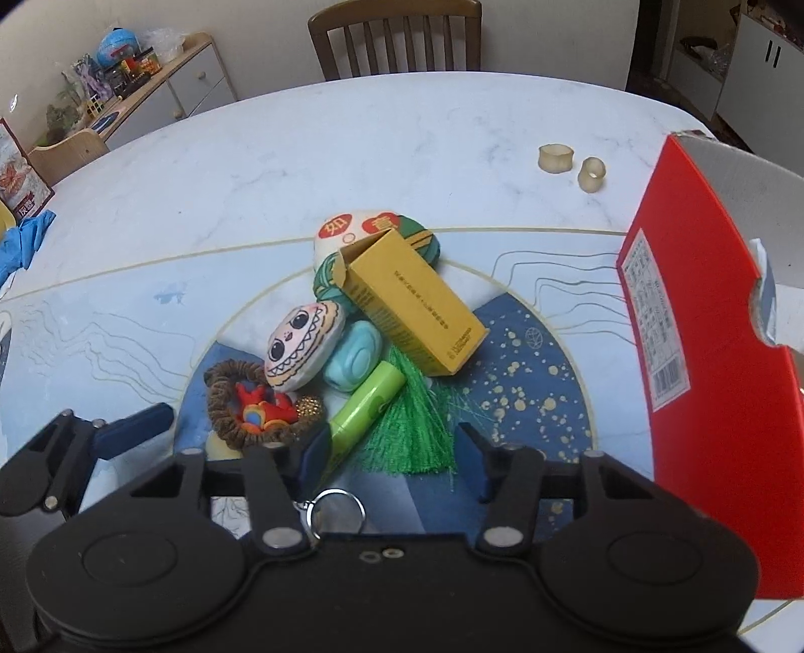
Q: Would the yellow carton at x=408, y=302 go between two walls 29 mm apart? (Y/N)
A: N.
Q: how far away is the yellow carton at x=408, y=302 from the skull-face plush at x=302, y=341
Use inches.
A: Approximately 2.1 in.
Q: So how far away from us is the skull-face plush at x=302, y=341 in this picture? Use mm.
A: Approximately 178 mm.
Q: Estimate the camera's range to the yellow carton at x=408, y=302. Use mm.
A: Approximately 173 mm.
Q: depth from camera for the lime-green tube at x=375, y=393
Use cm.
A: Approximately 18.6 cm.
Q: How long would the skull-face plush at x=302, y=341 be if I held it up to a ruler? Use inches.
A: Approximately 2.1 in.
